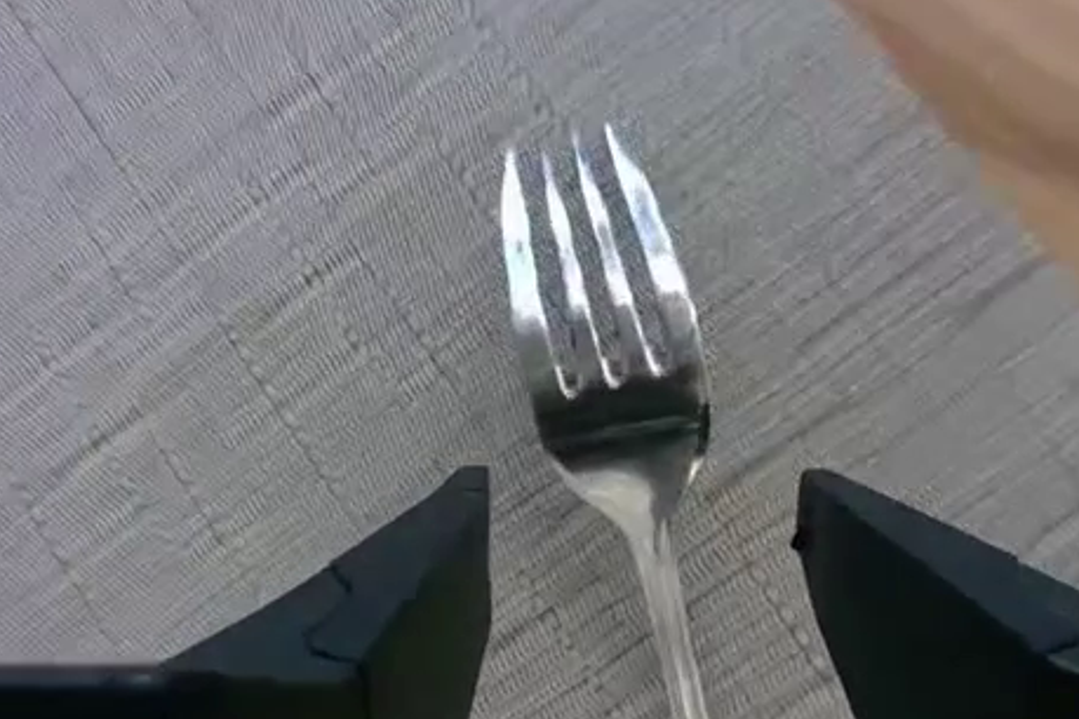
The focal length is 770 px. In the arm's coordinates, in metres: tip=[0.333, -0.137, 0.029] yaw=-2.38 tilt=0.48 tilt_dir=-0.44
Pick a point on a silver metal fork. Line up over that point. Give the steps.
Silver metal fork: at (631, 417)
Spot straight below the gripper: (683, 505)
Gap right in the image ≈ -0.007 m
Gap up in the image ≈ 0.014 m
Image right, in the arm's axes = (cos(yaw), sin(yaw)) = (cos(-2.38), sin(-2.38)) = (-0.724, -0.690)
Image up, in the arm's axes = (-sin(yaw), cos(yaw)) = (0.690, -0.724)
Move = gap right × image right + gap up × image up = -0.007 × (-0.724, -0.690) + 0.014 × (0.690, -0.724) = (0.015, -0.005) m
Target = tip + move = (0.333, -0.137) + (0.015, -0.005) = (0.348, -0.142) m
Length of the move = √(0.015² + (-0.005)²) = 0.016 m
Lined up already (within 0.02 m)? 0.016 < 0.02, so yes
